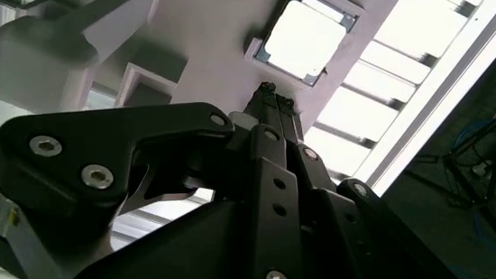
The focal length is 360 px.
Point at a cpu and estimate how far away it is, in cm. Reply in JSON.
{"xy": [305, 41], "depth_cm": 23.3}
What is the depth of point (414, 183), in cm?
135.0
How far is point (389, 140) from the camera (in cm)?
29.7
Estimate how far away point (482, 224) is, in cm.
146.6
